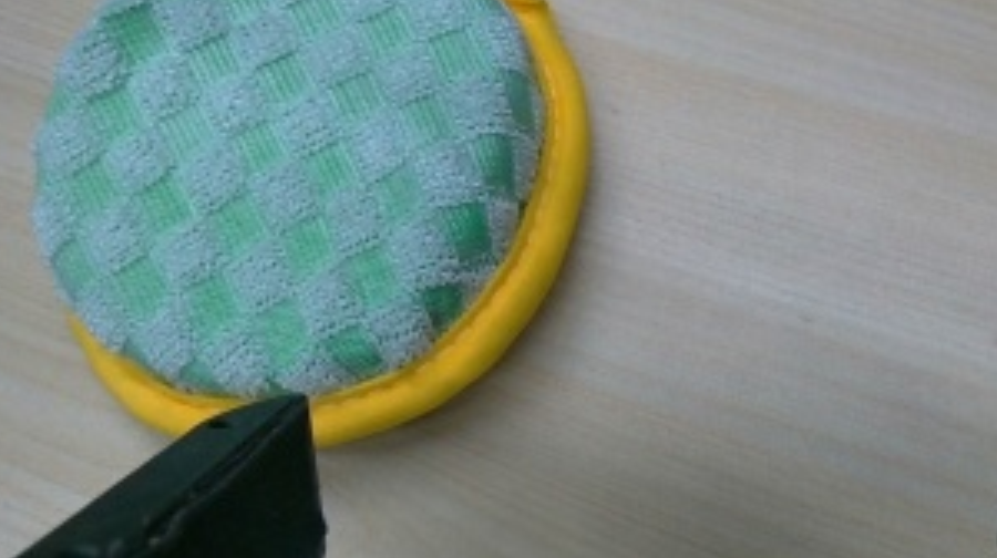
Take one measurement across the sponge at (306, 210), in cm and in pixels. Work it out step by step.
Real size ≈ 10.9 cm
Opposite edges: (34, 210), (576, 210)
Size in the image = 576 − 34 = 542 px
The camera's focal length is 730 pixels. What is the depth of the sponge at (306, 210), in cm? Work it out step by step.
Distance = focal length × real size / size in the image = 730 × 10.9 / 542 = 14.7 cm
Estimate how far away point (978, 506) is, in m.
0.143
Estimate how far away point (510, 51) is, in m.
0.149
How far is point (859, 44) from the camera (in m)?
0.172
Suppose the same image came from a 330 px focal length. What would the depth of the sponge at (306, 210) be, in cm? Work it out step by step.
Distance = focal length × real size / size in the image = 330 × 10.9 / 542 = 6.6 cm
